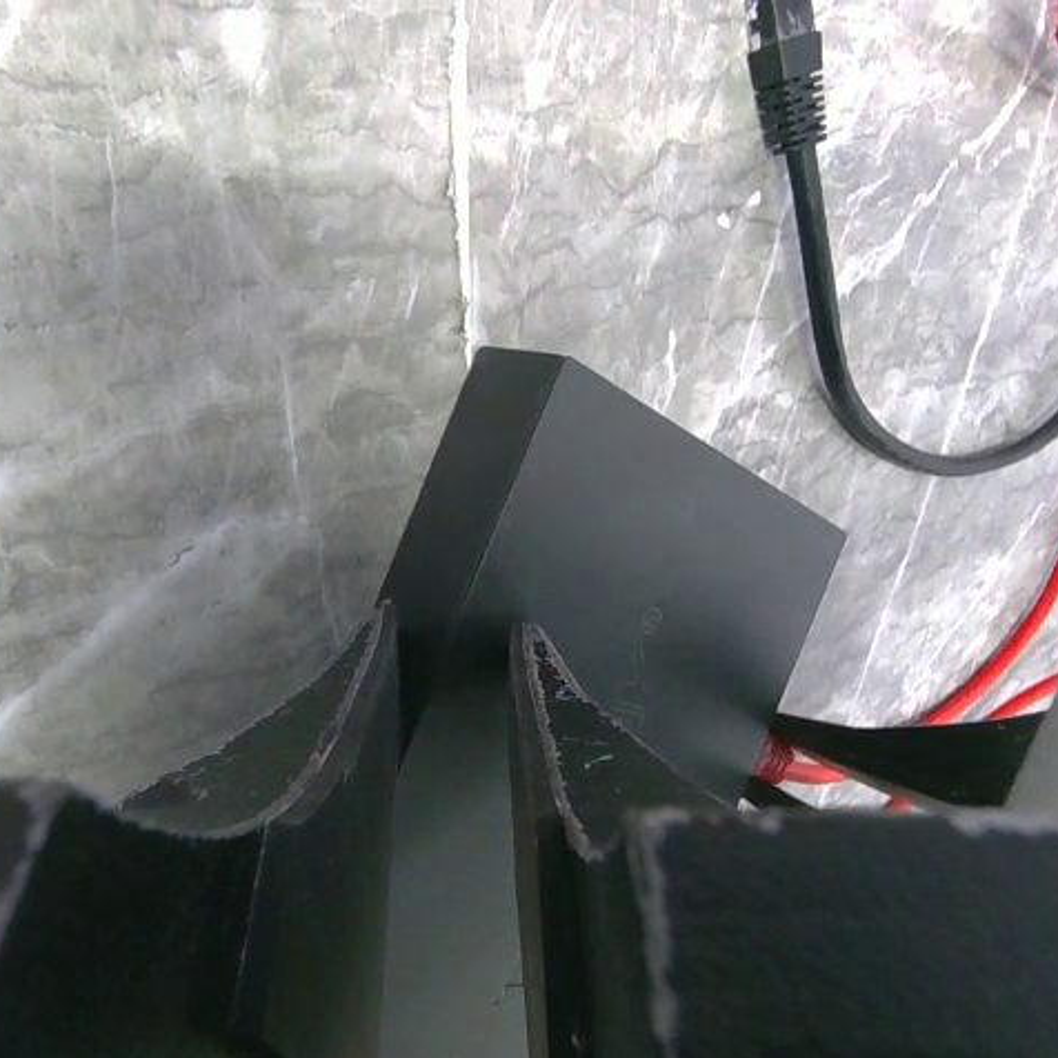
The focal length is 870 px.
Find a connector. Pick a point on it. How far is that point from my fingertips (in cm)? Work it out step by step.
Where the fingertips would meet: at (464, 642), depth ≈ 14.9 cm
Connector: at (785, 45), depth ≈ 18.0 cm
Ahead = object depth − fingertip depth = 18.0 − 14.9 = 3.1 cm
Right of the fingertips ≈ 6.6 cm
Down from the fingertips ≈ -12.1 cm
Distance = √(ahead² + right² + down²) = √(3.1² + 6.6² + (-12.1)²) = 14.1 cm
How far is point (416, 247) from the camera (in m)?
0.150
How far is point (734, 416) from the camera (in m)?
0.209
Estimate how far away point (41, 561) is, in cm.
12.7
